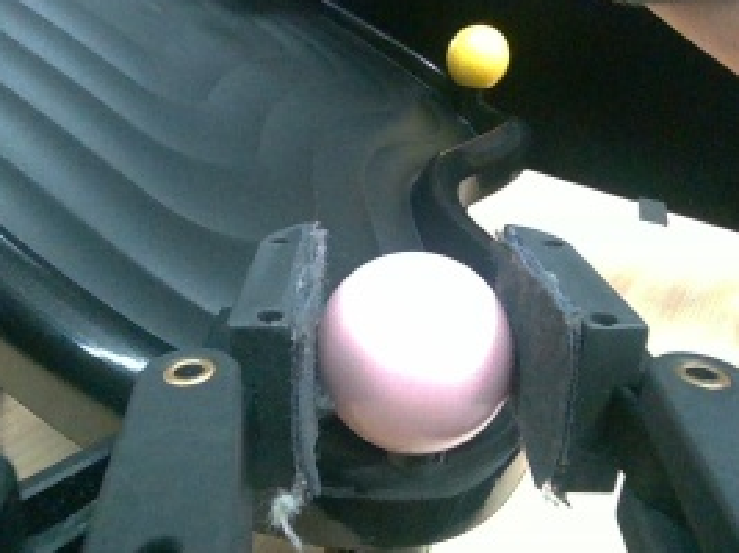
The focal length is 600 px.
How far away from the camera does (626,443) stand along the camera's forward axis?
73 mm

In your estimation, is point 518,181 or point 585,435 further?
point 518,181

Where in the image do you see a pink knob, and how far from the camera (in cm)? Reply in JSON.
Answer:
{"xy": [413, 347], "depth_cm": 8.5}

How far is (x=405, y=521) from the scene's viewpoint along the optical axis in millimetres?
91

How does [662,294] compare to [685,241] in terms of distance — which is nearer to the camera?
[662,294]

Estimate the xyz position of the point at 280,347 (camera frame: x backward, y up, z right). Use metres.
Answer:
(-0.072, -0.008, -0.011)

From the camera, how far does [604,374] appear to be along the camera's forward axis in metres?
0.073

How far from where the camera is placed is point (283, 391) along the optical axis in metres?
0.074

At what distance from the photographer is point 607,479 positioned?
0.076 meters

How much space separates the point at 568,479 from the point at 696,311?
341 mm

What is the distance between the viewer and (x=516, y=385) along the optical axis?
0.304ft

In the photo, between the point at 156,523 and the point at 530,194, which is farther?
the point at 530,194

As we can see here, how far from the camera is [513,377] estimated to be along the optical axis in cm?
9.3

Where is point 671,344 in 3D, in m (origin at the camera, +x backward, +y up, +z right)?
(-0.337, -0.037, 0.167)

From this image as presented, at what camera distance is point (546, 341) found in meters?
0.080

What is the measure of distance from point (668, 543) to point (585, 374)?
1.9 centimetres

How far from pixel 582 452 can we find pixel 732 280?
1.303 feet

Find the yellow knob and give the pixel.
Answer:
(477, 56)

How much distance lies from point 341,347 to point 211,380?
0.078ft
